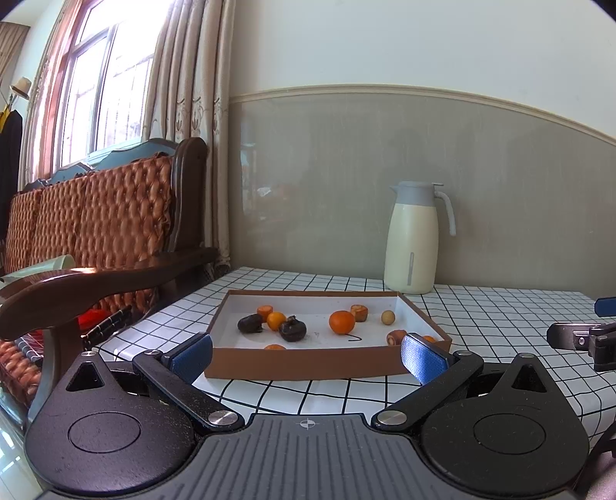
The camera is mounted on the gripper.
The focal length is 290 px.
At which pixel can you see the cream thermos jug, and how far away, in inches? x=414, y=239, 25.2 inches
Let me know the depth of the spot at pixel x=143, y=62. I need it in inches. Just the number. 38.6
